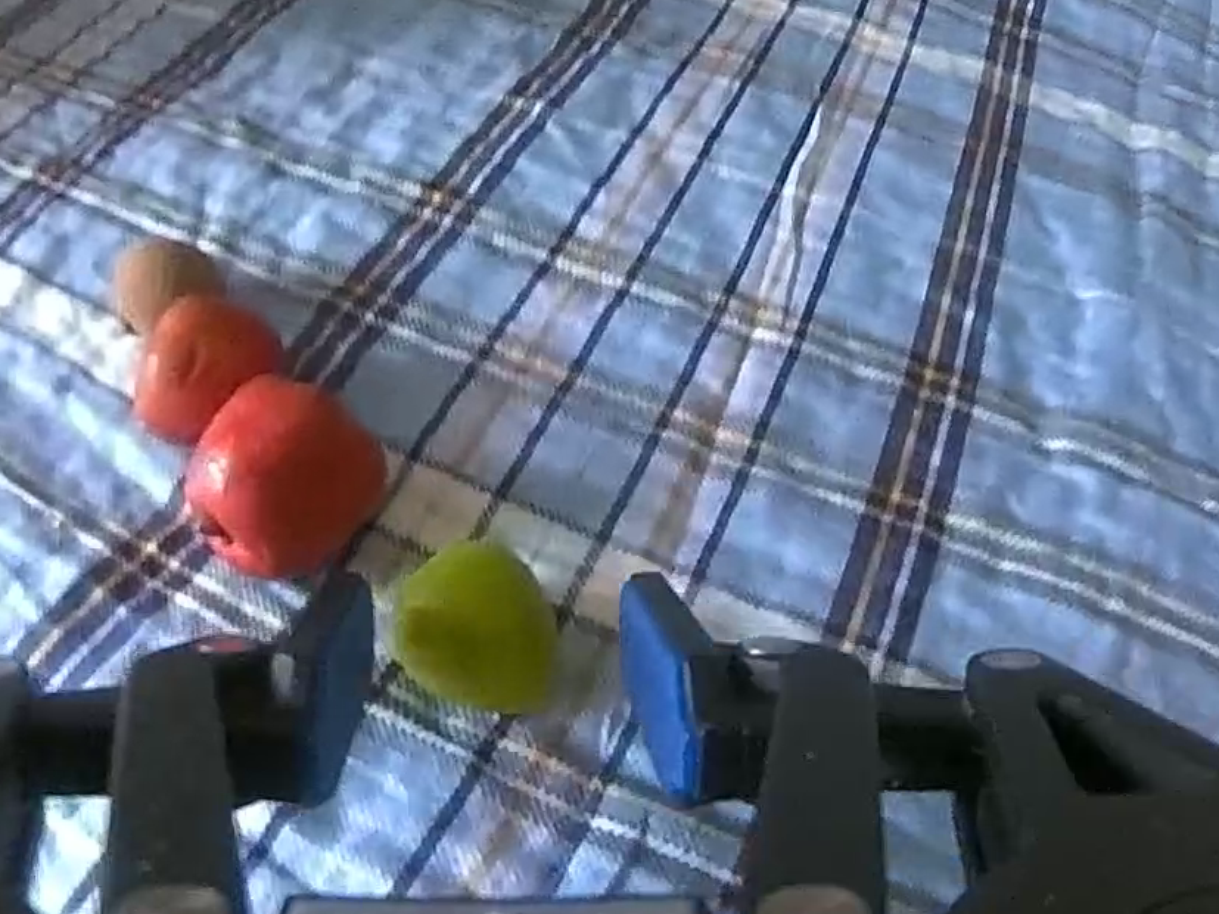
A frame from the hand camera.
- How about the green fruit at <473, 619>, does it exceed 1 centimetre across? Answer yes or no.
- Yes.
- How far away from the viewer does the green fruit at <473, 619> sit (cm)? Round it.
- 16 centimetres.
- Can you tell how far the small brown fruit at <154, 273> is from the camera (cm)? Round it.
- 23 centimetres.
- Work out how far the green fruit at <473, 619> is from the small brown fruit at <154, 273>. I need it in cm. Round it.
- 11 centimetres.
